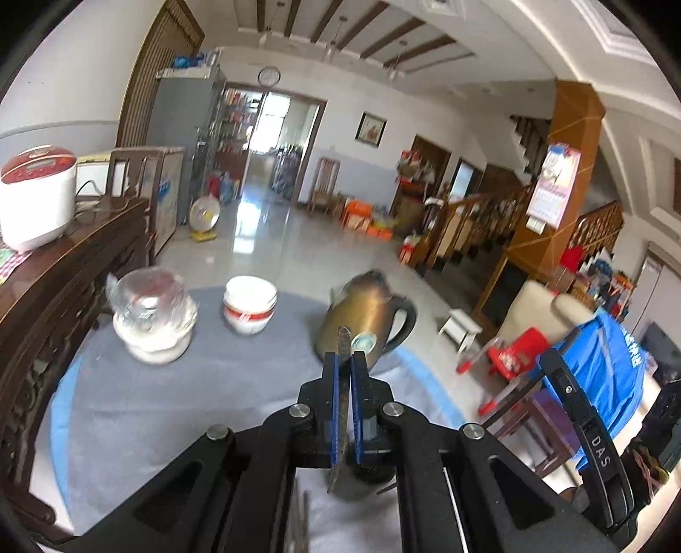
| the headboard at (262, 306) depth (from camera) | no headboard in this image |
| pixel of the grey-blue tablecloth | (179, 396) |
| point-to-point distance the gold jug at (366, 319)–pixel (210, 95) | 278.2 cm |
